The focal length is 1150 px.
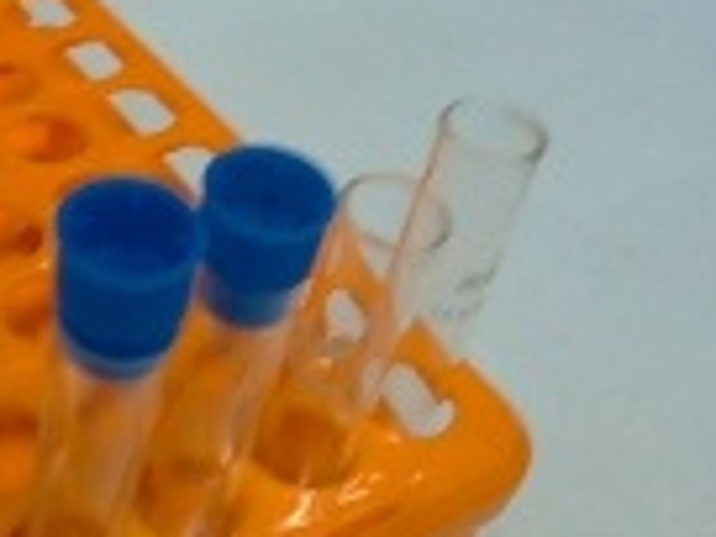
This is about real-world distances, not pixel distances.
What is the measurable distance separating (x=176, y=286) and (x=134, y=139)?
0.432ft

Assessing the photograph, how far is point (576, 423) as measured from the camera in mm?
280

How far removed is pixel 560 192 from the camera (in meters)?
0.34

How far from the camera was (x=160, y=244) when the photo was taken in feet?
0.41

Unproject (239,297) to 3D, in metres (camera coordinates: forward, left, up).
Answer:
(0.143, 0.015, -0.004)

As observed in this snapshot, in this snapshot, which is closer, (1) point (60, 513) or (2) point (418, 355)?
(1) point (60, 513)

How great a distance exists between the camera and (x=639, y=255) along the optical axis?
0.33 metres

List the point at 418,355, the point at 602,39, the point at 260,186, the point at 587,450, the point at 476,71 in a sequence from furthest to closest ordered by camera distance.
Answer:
the point at 602,39
the point at 476,71
the point at 587,450
the point at 418,355
the point at 260,186

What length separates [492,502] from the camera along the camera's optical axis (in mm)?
205

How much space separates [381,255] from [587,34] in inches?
10.46

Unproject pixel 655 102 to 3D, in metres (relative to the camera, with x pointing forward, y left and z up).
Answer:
(0.389, -0.091, 0.053)

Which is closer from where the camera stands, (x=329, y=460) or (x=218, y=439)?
(x=218, y=439)

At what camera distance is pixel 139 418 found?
0.14m

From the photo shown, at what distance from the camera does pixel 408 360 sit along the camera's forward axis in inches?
7.59

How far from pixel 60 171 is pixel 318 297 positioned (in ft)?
0.27

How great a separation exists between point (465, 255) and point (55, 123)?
0.355 feet

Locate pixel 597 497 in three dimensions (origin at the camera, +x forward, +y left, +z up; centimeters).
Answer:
(26.7, -4.9, -4.9)

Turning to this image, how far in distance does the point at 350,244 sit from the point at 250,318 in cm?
2.5

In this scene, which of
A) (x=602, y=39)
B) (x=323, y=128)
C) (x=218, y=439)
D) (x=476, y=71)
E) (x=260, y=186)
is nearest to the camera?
(x=260, y=186)

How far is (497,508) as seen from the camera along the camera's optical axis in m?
0.21

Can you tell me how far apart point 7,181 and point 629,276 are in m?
0.17

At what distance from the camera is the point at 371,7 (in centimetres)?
39.7
